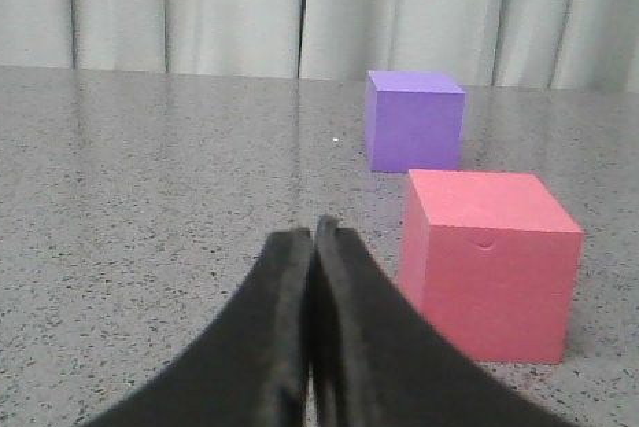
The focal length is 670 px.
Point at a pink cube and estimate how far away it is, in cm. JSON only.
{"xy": [491, 245], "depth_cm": 26.1}
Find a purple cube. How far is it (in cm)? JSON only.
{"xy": [412, 107], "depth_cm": 46.1}
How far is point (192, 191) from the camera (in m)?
0.43
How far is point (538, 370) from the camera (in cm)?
27.4
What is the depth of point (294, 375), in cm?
7.8
